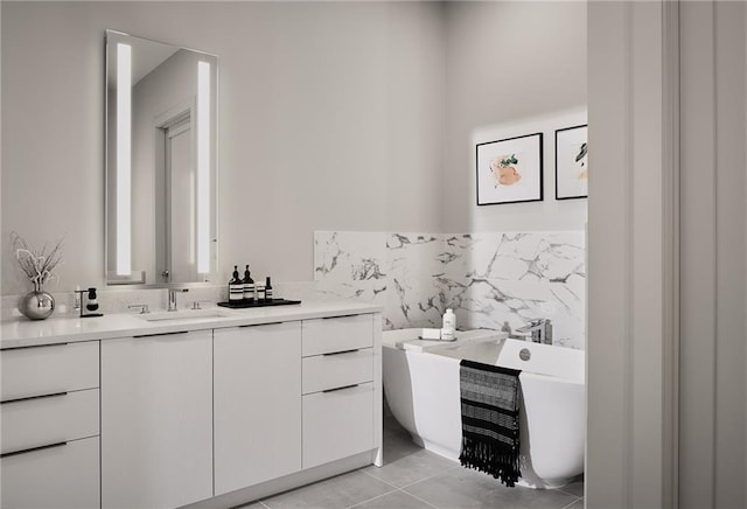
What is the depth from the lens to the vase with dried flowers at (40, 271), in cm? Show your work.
Opposite edges: (45, 243), (36, 320)
Real size parallel to the image plane ≈ 34.1 cm
Apparent size = sqrt((45 - 36)^2 + (320 - 243)^2) = 78 px
Focal length ≈ 540 px
Distance from the camera = focal length * real size / apparent size = 540 * 34.1 / 78 = 236.1 cm
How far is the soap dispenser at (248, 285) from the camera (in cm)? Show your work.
Opposite edges: (247, 264), (249, 301)
Real size parallel to the image plane ≈ 20.3 cm
Apparent size = sqrt((249 - 247)^2 + (301 - 264)^2) = 37 px
Distance from the camera = focal length * real size / apparent size = 540 * 20.3 / 37 = 296.3 cm
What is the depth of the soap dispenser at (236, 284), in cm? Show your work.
Opposite edges: (235, 265), (235, 302)
Real size parallel to the image plane ≈ 19.9 cm
Apparent size = 302 - 265 = 37 px
Distance from the camera = focal length * real size / apparent size = 540 * 19.9 / 37 = 290.4 cm
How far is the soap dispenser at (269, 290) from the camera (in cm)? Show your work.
Opposite edges: (268, 276), (268, 301)
Real size parallel to the image plane ≈ 14.1 cm
Apparent size = 301 - 276 = 25 px
Distance from the camera = focal length * real size / apparent size = 540 * 14.1 / 25 = 304.6 cm
